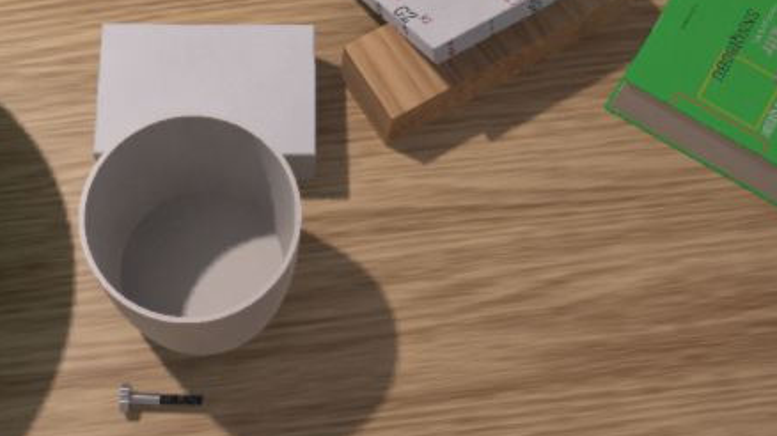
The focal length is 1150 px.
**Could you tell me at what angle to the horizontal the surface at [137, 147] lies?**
89°.

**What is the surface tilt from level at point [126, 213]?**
85°.

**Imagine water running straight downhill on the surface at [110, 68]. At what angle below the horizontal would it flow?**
1°.

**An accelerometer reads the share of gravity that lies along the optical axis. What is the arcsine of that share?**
71°.

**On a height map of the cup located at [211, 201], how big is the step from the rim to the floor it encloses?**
7.8 cm.

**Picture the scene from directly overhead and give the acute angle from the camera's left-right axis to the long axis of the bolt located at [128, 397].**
0°.

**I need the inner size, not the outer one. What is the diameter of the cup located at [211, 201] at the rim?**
8.0 cm.

